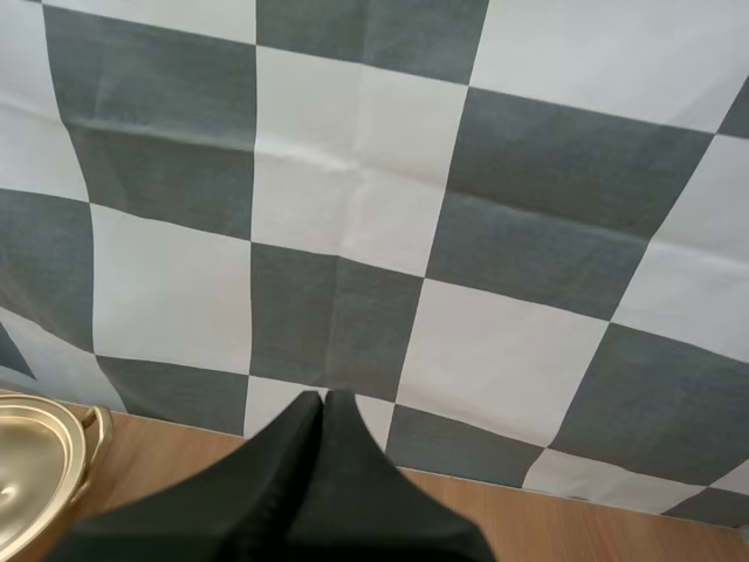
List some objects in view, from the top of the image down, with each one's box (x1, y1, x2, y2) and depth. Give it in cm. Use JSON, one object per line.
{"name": "checkered cloth", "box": [0, 0, 749, 526], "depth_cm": 35.5}
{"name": "gold metal pot", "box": [0, 395, 112, 562], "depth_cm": 38.6}

